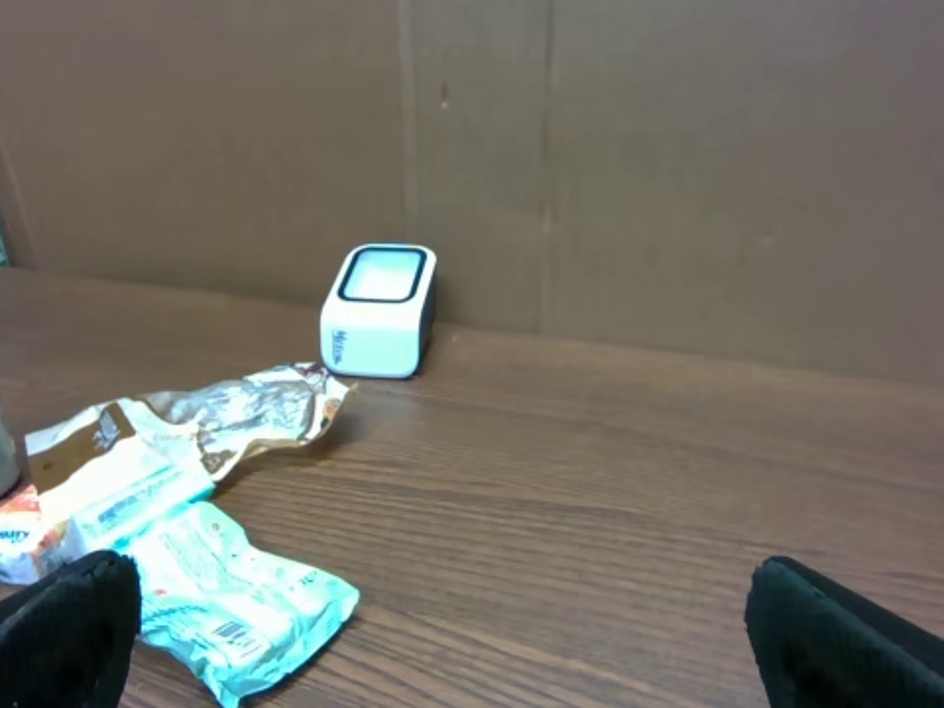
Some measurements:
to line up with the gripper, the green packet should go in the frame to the right.
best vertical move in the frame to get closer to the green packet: down
